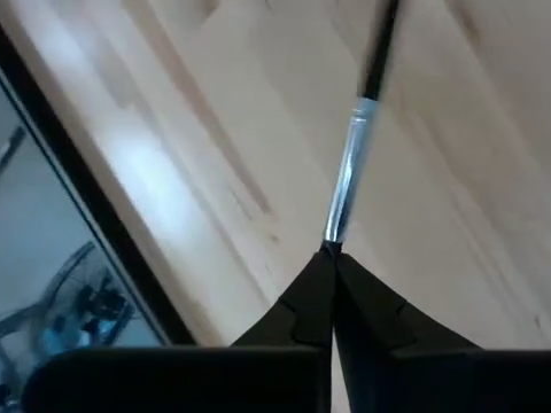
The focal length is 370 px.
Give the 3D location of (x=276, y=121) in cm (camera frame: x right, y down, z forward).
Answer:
(0.1, -4.8, 20.9)

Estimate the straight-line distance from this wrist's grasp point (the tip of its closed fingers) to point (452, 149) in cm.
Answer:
9.4

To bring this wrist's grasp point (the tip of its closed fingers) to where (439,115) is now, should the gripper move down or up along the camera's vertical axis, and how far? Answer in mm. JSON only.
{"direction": "up", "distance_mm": 61}

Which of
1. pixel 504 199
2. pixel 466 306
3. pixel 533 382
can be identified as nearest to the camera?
pixel 533 382

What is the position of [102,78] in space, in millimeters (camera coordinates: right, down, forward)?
(-125, -93, 280)

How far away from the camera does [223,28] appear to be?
21.0 centimetres

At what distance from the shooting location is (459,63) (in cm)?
15.1

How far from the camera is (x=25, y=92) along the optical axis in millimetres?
319

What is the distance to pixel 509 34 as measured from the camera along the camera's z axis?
0.453 ft

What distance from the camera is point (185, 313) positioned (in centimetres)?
31.3

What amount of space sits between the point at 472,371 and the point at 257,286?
227 millimetres

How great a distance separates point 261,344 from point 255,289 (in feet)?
0.669

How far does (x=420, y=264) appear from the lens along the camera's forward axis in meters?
0.187

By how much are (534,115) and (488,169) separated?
2.7cm

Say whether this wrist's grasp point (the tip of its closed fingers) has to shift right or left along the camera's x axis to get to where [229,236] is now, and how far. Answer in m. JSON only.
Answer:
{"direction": "left", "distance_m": 0.050}

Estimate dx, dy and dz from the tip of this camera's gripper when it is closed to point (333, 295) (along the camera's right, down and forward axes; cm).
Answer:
(-0.6, -0.1, -3.2)

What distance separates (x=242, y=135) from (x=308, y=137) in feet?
0.146

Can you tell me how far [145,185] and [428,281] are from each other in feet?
0.698

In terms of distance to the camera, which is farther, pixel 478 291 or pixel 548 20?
pixel 478 291

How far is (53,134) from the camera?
1.043ft

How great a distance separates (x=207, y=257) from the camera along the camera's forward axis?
0.907 ft

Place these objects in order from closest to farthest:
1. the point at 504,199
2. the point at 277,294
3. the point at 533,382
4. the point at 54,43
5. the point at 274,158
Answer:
the point at 533,382, the point at 504,199, the point at 274,158, the point at 277,294, the point at 54,43

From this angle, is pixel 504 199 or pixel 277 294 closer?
pixel 504 199

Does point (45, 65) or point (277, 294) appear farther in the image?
point (45, 65)

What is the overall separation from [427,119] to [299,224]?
9.4cm

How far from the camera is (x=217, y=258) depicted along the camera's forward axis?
27.0cm

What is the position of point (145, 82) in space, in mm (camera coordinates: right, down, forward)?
(-87, -83, 256)
